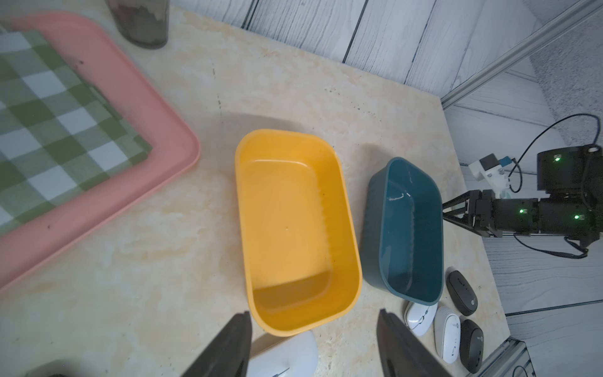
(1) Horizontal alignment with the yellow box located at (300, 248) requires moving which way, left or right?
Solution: left
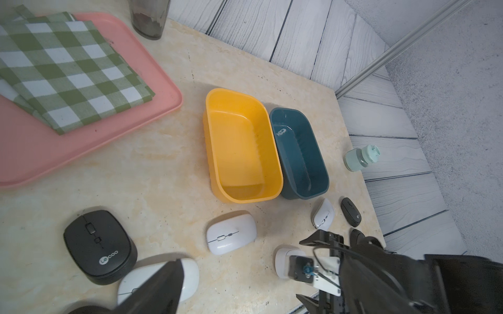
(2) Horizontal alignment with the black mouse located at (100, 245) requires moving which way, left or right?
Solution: left
